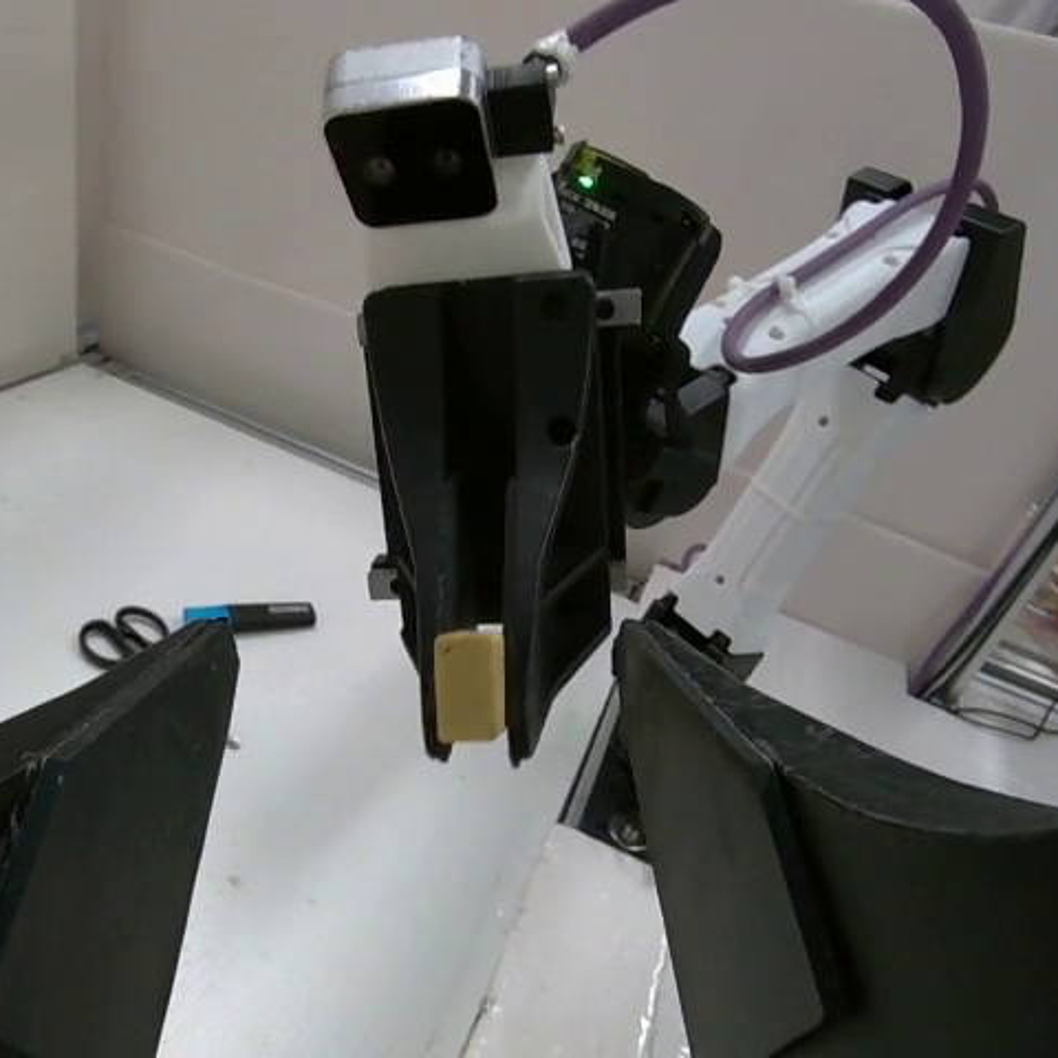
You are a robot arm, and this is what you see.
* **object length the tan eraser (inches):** 0.9
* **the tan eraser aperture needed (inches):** 0.6
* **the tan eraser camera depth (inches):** 7.2
